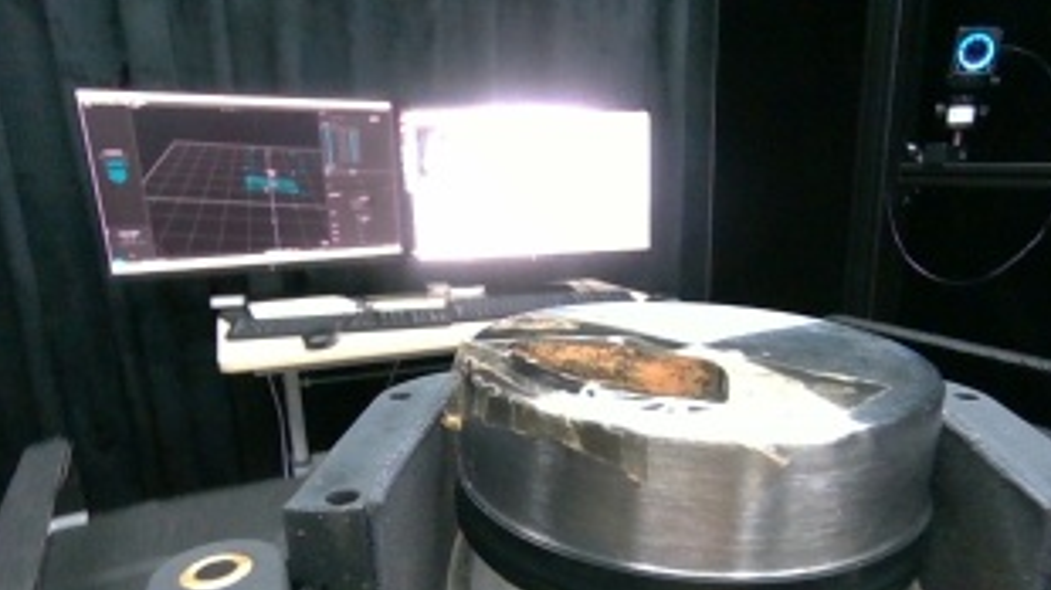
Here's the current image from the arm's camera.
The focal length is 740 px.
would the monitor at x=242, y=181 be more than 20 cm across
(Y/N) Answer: Y
